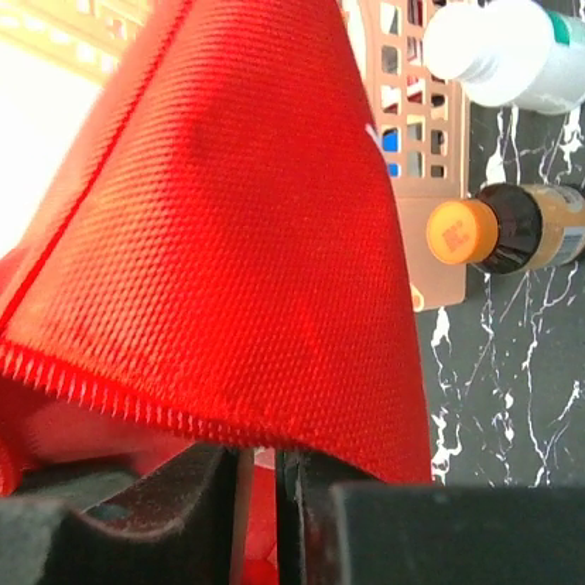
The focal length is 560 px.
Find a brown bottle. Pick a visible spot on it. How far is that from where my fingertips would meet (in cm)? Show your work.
Where the fingertips would meet: pixel (264, 407), depth ≈ 14.9 cm
Brown bottle: pixel (509, 229), depth ≈ 25.2 cm
Ahead = object depth - fingertip depth = 25.2 - 14.9 = 10.3 cm
Right of the fingertips ≈ 10.6 cm
Down from the fingertips ≈ -6.9 cm
Distance = √(ahead² + right² + down²) = √(10.3² + 10.6² + (-6.9)²) = 16.3 cm
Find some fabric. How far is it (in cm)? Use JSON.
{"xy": [85, 356], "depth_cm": 8.8}
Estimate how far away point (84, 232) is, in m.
0.09
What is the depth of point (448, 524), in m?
0.03
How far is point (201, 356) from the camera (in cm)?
9.6
